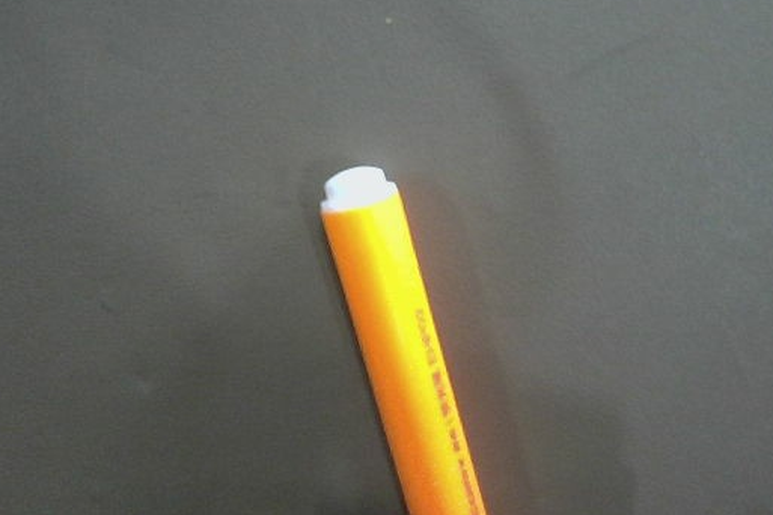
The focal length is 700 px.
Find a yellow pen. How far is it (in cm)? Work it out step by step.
Position in the image: (365, 219)
Opposite edges: (363, 358), (437, 338)
Span in the image = sqrt((437 - 363)^2 + (358 - 338)^2) = 77 px
True span ≈ 1.5 cm
Depth = focal length * true span / span in the image = 700 * 1.5 / 77 = 13.6 cm
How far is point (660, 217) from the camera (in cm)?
14.7
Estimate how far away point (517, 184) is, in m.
0.146
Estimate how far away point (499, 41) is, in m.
0.143
